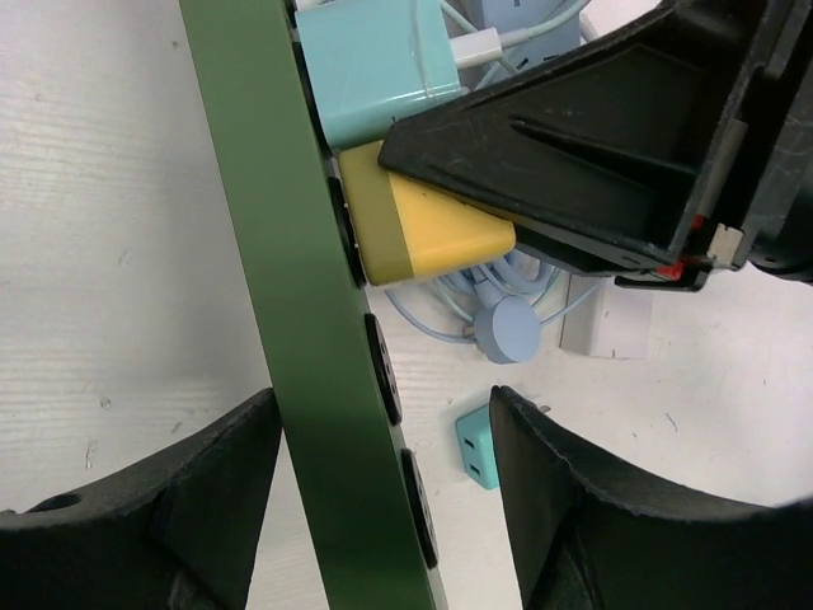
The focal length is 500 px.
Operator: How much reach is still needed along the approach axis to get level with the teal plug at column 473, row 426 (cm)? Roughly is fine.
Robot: 6 centimetres.
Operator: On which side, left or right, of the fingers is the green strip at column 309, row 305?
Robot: Left.
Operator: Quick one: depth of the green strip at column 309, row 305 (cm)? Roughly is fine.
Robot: 13 centimetres.
